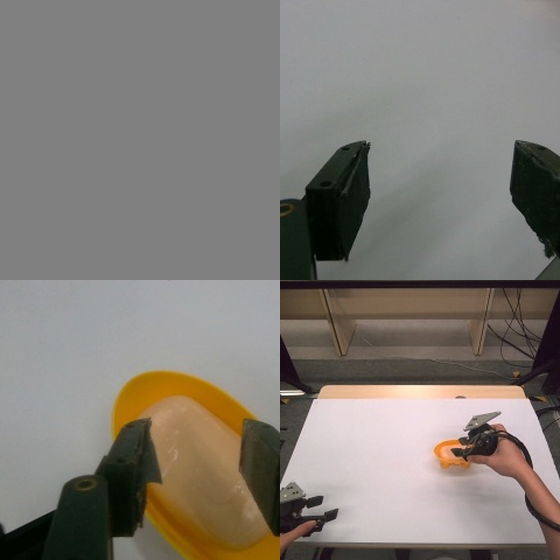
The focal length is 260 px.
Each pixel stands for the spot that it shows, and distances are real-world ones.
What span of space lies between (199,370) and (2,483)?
0.566 feet

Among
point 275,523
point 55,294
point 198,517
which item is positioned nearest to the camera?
point 275,523

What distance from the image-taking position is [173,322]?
247mm

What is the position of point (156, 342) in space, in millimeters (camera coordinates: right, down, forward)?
(16, -70, 239)

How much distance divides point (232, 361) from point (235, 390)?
0.030 m

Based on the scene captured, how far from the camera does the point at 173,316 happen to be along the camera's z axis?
0.250 m

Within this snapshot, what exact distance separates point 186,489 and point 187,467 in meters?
0.014

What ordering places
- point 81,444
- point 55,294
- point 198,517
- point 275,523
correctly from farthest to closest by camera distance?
point 55,294 → point 81,444 → point 198,517 → point 275,523

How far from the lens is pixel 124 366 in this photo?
0.231 meters

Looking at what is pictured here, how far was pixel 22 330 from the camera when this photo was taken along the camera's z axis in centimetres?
26.1

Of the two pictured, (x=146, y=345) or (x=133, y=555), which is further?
(x=146, y=345)

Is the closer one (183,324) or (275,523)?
(275,523)

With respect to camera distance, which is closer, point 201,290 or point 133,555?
point 133,555

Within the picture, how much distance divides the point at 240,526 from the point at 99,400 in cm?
14.0

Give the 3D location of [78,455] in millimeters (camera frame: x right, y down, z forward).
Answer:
(-45, 26, 201)

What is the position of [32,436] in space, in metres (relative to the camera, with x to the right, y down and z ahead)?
(-0.081, 0.013, 0.211)

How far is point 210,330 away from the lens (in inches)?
9.45

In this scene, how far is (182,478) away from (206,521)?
1.10 inches

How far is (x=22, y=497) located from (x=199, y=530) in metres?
0.123

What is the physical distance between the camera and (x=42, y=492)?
0.628 ft

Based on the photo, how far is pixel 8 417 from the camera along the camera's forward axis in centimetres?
22.1

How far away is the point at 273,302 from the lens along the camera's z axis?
24.7 centimetres

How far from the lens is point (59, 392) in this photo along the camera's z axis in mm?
226
